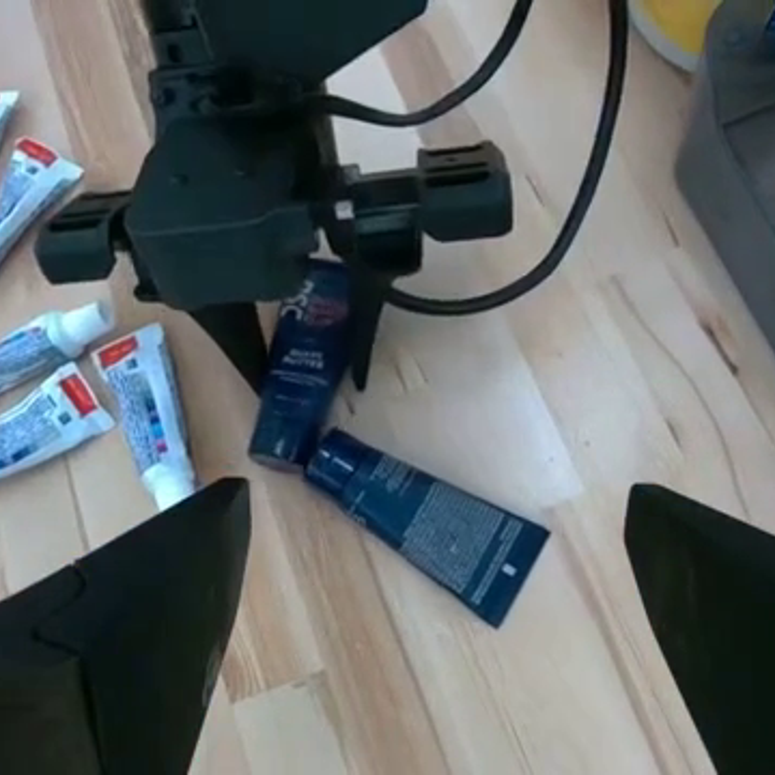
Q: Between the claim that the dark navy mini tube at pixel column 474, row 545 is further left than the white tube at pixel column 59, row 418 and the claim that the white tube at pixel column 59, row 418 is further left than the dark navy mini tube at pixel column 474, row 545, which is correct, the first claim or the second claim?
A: the second claim
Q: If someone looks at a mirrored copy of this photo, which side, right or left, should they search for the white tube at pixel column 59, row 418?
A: right
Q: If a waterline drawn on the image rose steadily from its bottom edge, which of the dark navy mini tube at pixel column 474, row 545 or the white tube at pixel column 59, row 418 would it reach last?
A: the white tube
